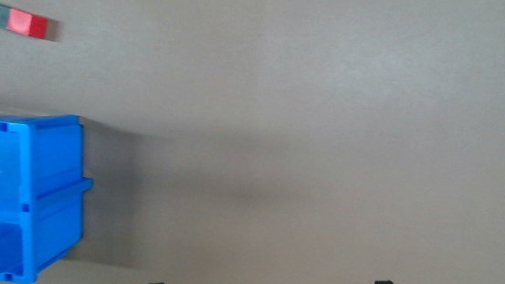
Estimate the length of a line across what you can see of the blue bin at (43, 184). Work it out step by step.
True span ≈ 24.6 cm
Edges: (46, 118), (46, 267)
Span in the image = 267 - 118 = 149 px
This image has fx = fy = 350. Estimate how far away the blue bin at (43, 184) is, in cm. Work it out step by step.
Distance = focal length · true span / span in the image = 350 · 24.6 / 149 = 57.8 cm
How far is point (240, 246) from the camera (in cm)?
66.6
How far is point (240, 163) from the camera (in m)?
0.64
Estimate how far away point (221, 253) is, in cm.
67.1
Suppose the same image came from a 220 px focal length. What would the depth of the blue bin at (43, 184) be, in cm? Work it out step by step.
Distance = focal length · true span / span in the image = 220 · 24.6 / 149 = 36.3 cm
